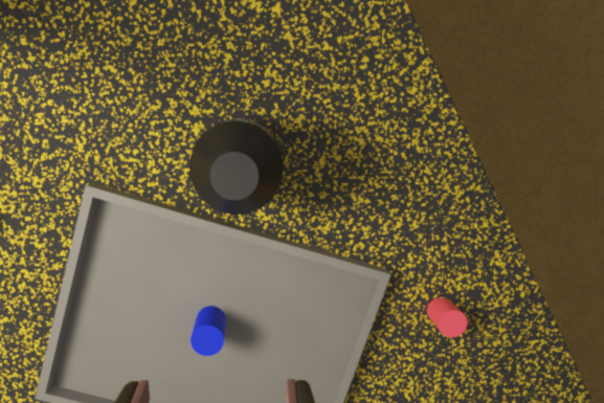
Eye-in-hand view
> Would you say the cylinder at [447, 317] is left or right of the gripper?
Right
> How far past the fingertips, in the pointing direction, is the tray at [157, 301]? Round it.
Approx. 14 inches
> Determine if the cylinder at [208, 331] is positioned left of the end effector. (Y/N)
Y
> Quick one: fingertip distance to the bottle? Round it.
Approx. 9 inches
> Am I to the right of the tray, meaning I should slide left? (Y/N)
Y
